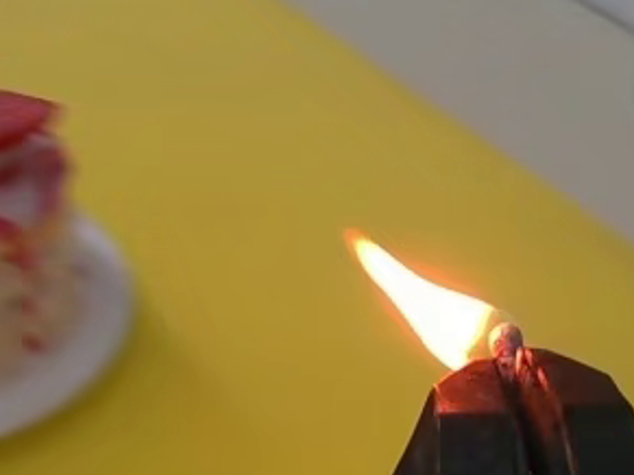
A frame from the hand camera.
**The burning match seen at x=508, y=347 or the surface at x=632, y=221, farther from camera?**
the surface at x=632, y=221

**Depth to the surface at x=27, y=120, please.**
24.0 centimetres

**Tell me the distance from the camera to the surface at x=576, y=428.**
7.2 centimetres

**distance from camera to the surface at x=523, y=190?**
41.9 centimetres

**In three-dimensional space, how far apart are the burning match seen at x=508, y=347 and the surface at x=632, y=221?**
36.0 centimetres

